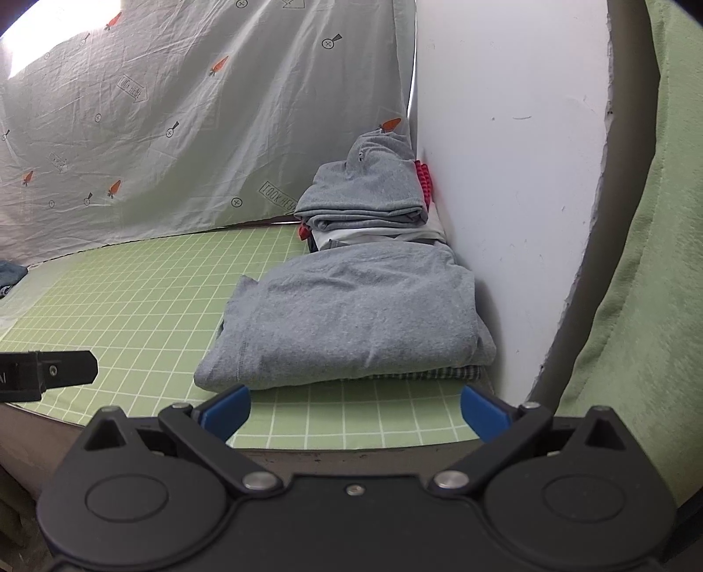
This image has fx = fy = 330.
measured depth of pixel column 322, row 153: 74 centimetres
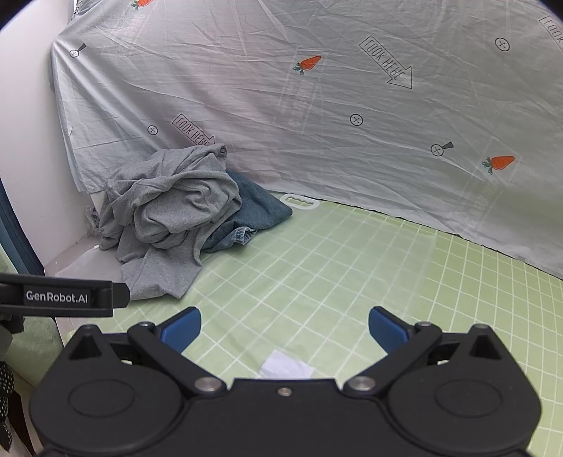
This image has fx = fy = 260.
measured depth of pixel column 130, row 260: 46 centimetres
